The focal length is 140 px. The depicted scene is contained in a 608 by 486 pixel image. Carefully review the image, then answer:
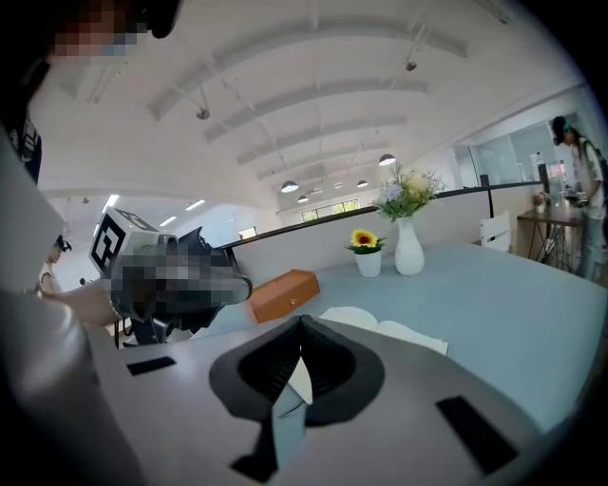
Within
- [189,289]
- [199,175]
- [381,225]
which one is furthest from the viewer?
[199,175]

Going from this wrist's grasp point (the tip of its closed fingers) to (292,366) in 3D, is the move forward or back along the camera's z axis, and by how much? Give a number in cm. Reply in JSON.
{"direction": "back", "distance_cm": 2.1}

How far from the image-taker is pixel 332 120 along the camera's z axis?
2942 millimetres

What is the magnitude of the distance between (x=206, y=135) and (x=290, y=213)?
12.788ft

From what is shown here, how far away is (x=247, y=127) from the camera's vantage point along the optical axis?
2.639 m

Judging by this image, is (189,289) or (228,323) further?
(228,323)

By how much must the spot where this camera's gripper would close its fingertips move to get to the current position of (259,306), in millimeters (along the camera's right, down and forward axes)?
(-112, 112, 260)

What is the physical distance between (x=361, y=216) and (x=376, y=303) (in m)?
0.450

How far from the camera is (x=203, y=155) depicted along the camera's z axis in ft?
8.799

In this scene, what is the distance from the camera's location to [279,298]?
15.83 inches

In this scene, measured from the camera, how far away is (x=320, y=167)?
4.741m

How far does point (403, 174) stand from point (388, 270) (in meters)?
0.356

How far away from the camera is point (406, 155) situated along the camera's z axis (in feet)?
12.001

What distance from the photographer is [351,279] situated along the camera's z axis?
53.7 cm

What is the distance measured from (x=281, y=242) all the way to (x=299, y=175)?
4.937 meters

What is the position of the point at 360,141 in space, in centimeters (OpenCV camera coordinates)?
(179.9, -329.2, 376.1)

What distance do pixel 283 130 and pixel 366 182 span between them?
369.0 centimetres

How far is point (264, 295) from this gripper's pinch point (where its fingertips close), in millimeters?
351

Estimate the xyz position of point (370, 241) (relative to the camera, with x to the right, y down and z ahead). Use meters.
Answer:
(0.238, -0.016, 0.478)

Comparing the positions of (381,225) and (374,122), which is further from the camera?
(374,122)

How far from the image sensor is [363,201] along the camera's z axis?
17.358ft

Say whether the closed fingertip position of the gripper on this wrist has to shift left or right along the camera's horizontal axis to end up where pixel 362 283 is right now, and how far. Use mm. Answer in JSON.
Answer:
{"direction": "right", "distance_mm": 218}

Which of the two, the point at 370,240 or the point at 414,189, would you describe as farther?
the point at 370,240

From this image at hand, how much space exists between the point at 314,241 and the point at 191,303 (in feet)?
2.113

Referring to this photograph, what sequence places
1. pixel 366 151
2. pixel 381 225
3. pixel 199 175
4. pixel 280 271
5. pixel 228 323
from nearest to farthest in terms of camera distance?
pixel 228 323
pixel 381 225
pixel 280 271
pixel 199 175
pixel 366 151

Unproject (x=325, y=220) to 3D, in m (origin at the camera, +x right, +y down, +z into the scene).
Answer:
(0.111, -0.128, 0.712)

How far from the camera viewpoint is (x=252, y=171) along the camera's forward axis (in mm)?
4265
